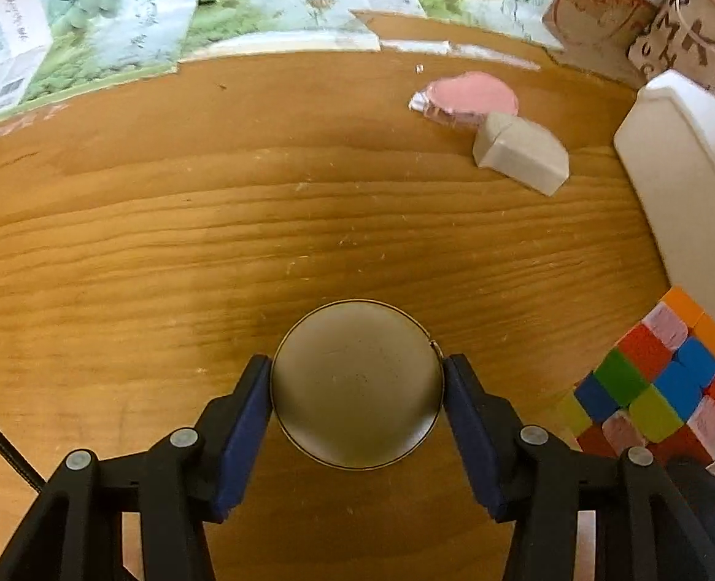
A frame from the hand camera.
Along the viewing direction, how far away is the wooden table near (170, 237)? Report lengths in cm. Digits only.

17.1

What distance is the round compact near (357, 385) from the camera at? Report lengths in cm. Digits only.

10.6

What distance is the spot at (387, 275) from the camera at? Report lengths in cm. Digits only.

18.1

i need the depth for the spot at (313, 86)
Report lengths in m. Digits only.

0.219

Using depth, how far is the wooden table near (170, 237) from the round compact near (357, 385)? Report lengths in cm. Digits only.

12.5

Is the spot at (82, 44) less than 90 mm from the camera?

Nope

